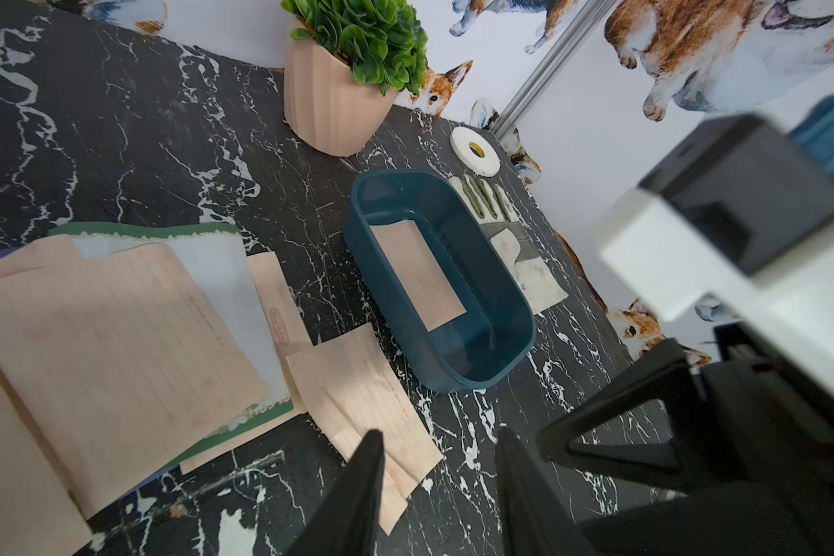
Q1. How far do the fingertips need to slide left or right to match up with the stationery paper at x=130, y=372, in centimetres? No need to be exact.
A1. I'd say 20 cm to the left.

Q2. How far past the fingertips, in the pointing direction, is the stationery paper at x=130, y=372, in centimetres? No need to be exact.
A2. 9 cm from the fingertips.

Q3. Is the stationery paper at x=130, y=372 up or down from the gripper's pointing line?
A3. Move the gripper down.

